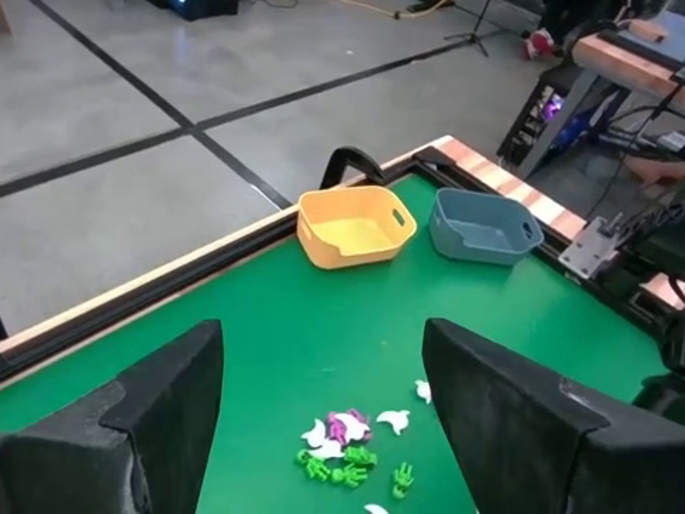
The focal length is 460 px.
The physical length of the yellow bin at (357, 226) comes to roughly 17.1 centimetres.
